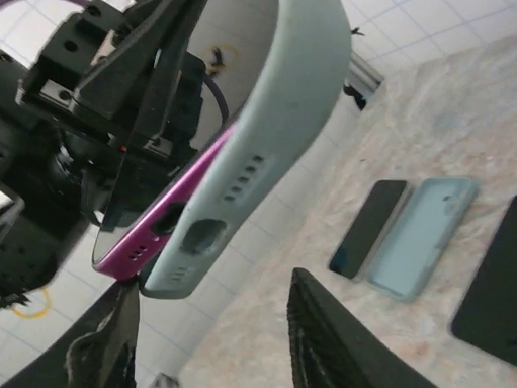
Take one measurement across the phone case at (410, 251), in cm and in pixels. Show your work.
Real span ≈ 15.0 cm
Endpoints: (387, 293), (452, 177)
Span in the image = √((452 − 387)² + (293 − 177)²) = 133 px
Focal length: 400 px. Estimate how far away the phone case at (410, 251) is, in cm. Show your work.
Depth = focal length × real span / span in the image = 400 × 15.0 / 133 = 45.1 cm
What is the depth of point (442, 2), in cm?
58.1
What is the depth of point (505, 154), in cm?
41.0
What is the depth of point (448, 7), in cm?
58.3
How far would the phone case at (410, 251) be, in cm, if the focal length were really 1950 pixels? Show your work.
Depth = focal length × real span / span in the image = 1950 × 15.0 / 133 = 219.9 cm
